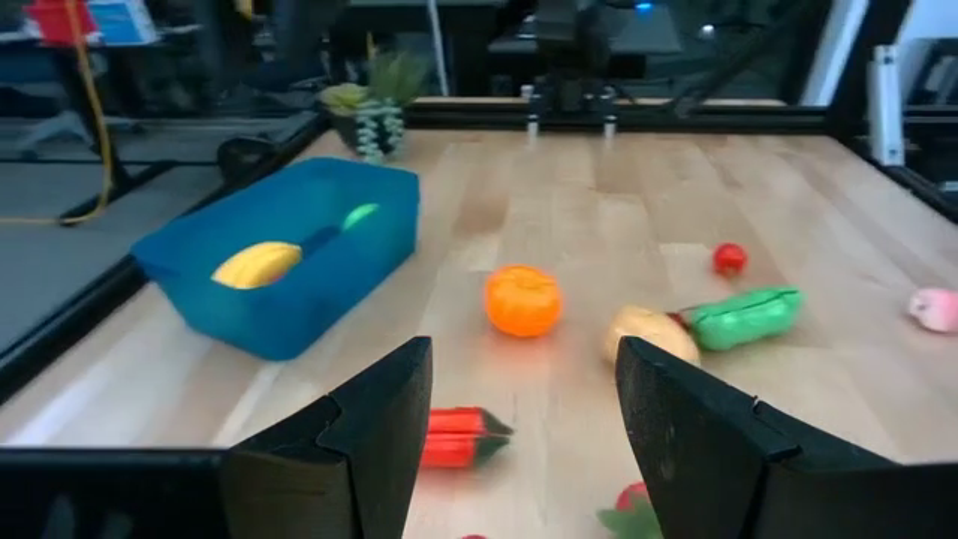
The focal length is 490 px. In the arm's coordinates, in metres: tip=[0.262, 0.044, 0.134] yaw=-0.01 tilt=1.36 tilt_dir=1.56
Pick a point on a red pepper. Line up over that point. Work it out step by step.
Red pepper: at (457, 439)
Spot straight below the gripper: below the image
Error right in the image ≈ -0.026 m
Error up in the image ≈ 0.075 m
Image right, in the arm's axes = (cos(yaw), sin(yaw)) = (cos(-0.01), sin(-0.01)) = (1.000, -0.010)
Image up, in the arm's axes = (-sin(yaw), cos(yaw)) = (0.010, 1.000)
Move = error right × image right + error up × image up = -0.026 × (1.000, -0.010) + 0.075 × (0.010, 1.000) = (-0.025, 0.075) m
New position = tip + move = (0.262, 0.044) + (-0.025, 0.075) = (0.237, 0.119) m
Length of the move = √((-0.025)² + 0.075²) = 0.079 m
Lined up before the move (within 0.02 m)? 0.079 ≥ 0.02, so no
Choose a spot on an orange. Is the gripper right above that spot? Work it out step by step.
Orange: at (523, 301)
Spot straight below the gripper: below the image
Error right in the image ≈ 0.012 m
Error up in the image ≈ 0.174 m
Image right, in the arm's axes = (cos(yaw), sin(yaw)) = (cos(-0.01), sin(-0.01)) = (1.000, -0.010)
Image up, in the arm's axes = (-sin(yaw), cos(yaw)) = (0.010, 1.000)
Move = error right × image right + error up × image up = 0.012 × (1.000, -0.010) + 0.174 × (0.010, 1.000) = (0.014, 0.174) m
New position = tip + move = (0.262, 0.044) + (0.014, 0.174) = (0.276, 0.218) m
Length of the move = √(0.014² + 0.174²) = 0.175 m
Lined up (within 0.02 m)? 0.175 ≥ 0.02, so no
